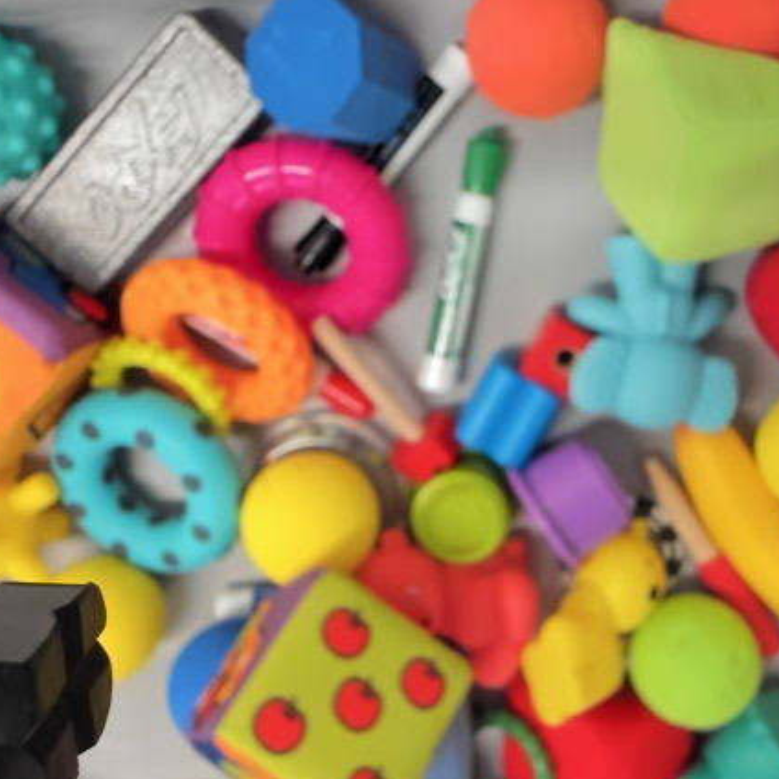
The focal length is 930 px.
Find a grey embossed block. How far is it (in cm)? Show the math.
Location: (129, 168)
Edge pixels: (52, 262), (239, 39)
Size in pixels = √((239 − 52)² + (262 − 39)²) = 291 px
Actual size ≈ 13.1 cm
Distance = focal length × actual size / size in pixels = 930 × 13.1 / 291 = 41.9 cm
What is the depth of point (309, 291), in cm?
42.7
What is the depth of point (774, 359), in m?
0.44
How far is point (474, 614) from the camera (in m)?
0.43
